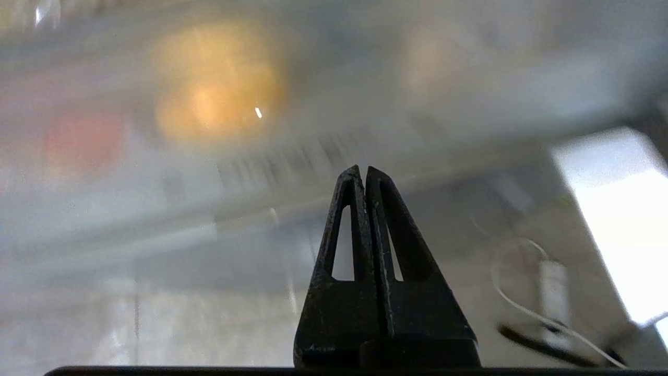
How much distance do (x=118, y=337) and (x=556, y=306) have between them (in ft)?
4.22

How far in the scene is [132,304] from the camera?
108.2 cm

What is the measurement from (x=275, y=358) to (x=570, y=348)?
2.577ft

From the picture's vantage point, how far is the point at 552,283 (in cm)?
88.8

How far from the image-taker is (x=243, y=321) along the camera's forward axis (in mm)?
1020

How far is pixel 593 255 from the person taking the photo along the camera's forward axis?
3.022ft

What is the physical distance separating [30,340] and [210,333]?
0.63 meters

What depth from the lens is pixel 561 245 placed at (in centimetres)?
94.2

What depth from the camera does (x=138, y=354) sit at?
103.1 centimetres

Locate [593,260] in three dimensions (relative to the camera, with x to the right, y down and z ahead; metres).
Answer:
(0.705, 0.199, 0.916)

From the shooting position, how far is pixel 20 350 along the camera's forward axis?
3.573ft

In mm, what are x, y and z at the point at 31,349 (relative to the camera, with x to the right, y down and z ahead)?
(-992, 524, 1083)

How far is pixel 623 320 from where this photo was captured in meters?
0.86

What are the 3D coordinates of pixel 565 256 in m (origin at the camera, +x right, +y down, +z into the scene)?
(0.639, 0.188, 0.931)

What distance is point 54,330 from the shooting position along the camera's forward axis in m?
1.09
